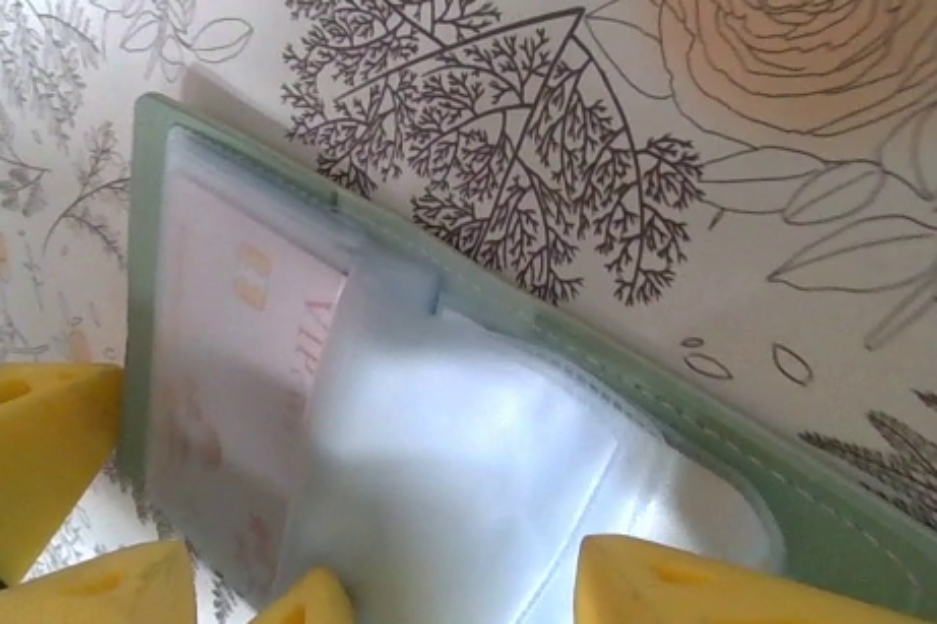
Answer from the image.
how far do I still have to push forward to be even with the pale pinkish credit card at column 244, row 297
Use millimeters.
72
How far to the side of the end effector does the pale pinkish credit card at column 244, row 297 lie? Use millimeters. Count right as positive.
-27
